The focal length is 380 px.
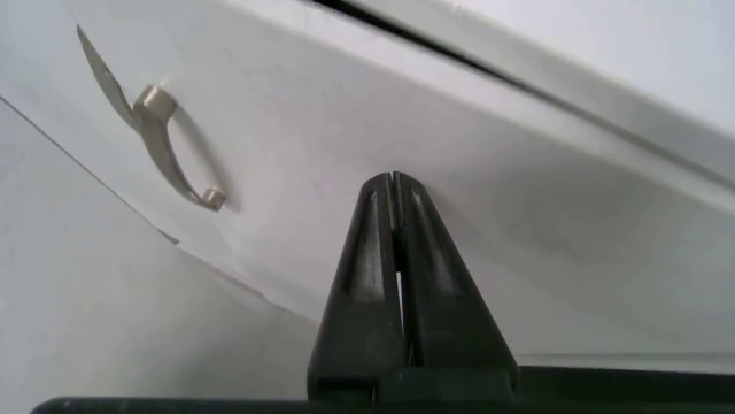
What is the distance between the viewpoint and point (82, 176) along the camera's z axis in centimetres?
81.0

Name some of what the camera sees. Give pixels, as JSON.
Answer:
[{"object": "cabinet door", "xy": [494, 161]}]

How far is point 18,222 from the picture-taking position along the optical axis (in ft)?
2.52

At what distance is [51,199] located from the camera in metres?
0.79

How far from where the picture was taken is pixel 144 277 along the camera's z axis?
2.609 feet
